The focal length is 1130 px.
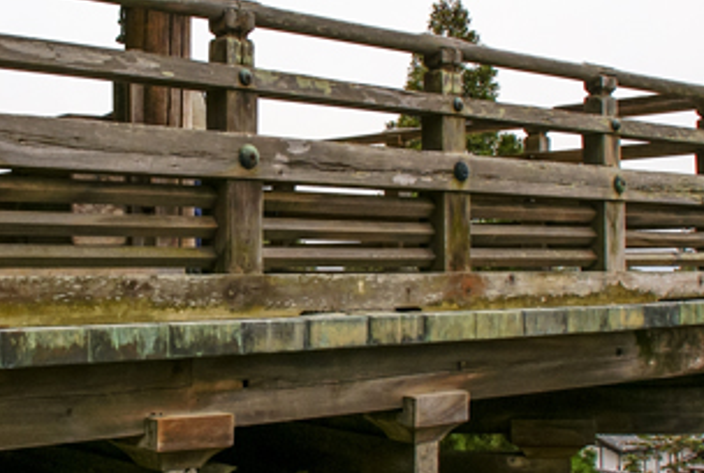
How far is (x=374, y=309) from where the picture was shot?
187 inches

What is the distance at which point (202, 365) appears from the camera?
13.6ft

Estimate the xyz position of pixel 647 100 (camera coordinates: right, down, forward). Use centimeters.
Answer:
(169, -78, 673)

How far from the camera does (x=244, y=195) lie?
4334mm

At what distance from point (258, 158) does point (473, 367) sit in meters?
1.54

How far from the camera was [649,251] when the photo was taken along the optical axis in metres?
6.28

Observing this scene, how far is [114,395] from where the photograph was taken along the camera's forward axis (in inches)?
155

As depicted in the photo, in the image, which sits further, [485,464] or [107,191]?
[485,464]

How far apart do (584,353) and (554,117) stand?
3.89 ft

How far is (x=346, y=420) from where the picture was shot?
216 inches

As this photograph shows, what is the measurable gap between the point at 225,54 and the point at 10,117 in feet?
3.44

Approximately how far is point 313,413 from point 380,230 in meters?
0.86

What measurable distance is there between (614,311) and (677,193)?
1104 millimetres

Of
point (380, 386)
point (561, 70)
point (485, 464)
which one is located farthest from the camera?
point (485, 464)

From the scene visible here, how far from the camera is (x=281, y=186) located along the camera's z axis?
4.62m

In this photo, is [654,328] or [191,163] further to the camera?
[654,328]

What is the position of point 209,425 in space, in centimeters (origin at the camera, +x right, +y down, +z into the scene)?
(-52, 69, 410)

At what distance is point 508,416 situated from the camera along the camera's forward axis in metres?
6.97

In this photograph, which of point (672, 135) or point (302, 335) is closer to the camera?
point (302, 335)

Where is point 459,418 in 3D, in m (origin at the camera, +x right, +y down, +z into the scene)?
(0.47, 0.80, 5.06)

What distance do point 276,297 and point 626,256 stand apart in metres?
2.42

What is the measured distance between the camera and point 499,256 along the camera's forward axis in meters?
5.43

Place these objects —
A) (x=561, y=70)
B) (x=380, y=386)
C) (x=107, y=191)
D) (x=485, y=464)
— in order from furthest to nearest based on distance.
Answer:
(x=485, y=464) > (x=561, y=70) > (x=380, y=386) > (x=107, y=191)
